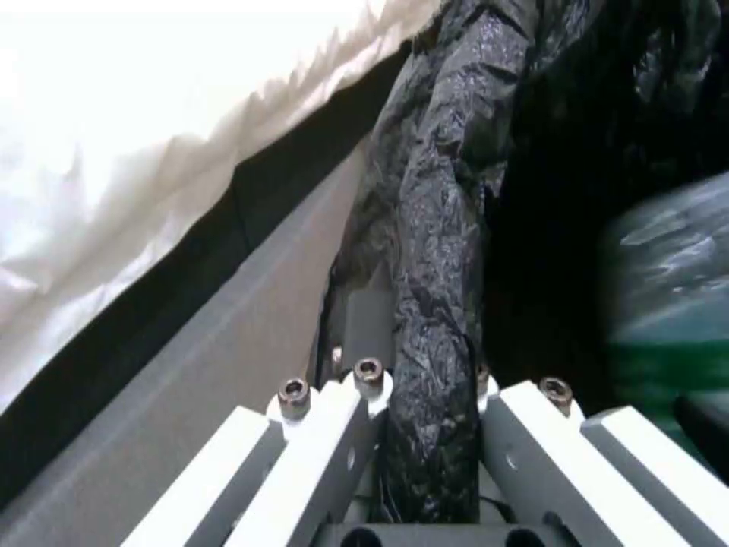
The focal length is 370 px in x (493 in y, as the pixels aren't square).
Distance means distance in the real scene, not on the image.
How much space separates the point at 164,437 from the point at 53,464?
9.8 cm

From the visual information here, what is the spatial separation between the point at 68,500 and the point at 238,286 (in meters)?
0.242

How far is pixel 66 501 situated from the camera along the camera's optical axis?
0.345 meters

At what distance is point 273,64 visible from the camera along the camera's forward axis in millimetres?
442

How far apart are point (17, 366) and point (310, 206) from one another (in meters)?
0.423

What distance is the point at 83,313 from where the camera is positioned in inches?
12.60

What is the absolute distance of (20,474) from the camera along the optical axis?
1.080 feet

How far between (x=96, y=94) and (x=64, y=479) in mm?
268

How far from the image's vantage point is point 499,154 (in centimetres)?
11.9

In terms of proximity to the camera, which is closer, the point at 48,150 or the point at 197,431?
the point at 48,150

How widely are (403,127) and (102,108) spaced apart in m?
0.272

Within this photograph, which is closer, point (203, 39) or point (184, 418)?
point (203, 39)

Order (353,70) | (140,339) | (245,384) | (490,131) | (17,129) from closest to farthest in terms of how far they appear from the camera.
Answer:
(490,131) < (17,129) < (140,339) < (245,384) < (353,70)

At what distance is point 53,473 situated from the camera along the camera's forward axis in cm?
34.6

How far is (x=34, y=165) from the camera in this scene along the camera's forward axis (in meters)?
0.256

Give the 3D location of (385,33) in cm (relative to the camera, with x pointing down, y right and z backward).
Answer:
(-35.1, 3.7, -71.1)

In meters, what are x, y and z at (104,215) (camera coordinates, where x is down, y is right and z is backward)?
(-0.038, -0.215, -0.302)

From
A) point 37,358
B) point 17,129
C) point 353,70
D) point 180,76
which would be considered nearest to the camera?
point 17,129

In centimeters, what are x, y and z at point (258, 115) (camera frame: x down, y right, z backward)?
(-14.2, -12.7, -43.7)

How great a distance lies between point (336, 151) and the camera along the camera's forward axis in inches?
27.99

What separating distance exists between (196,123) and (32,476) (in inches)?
11.34

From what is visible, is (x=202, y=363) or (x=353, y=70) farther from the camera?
(x=353, y=70)

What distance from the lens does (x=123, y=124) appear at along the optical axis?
0.303 m
